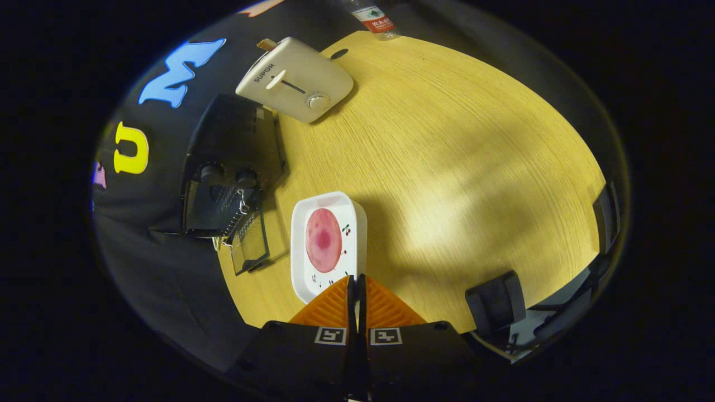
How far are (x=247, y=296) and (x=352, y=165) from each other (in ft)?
1.823

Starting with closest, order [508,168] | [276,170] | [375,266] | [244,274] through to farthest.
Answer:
[508,168]
[375,266]
[276,170]
[244,274]

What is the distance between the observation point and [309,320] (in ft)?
0.256

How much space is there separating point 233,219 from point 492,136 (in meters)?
0.529

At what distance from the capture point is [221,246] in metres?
0.613

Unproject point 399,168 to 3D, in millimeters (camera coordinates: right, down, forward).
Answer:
(43, -46, 201)

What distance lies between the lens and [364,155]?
0.234m

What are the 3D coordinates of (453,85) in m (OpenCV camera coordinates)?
(0.129, -0.192, 0.172)

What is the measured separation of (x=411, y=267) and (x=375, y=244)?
53 millimetres

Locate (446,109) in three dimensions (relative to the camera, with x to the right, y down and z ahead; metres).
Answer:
(0.104, -0.135, 0.177)

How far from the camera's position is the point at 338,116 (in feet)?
0.919

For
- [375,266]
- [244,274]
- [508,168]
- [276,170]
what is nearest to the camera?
[508,168]

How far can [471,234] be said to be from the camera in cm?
14.8

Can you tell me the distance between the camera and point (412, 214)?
0.606ft

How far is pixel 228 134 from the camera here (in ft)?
0.743

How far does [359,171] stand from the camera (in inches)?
9.20

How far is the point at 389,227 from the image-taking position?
0.647 ft

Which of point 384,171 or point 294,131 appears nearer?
point 384,171

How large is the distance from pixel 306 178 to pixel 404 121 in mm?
186

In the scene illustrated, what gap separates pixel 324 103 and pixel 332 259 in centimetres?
26.4

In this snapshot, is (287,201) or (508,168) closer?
(508,168)

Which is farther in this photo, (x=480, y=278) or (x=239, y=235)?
(x=239, y=235)

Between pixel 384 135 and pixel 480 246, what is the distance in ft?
0.627
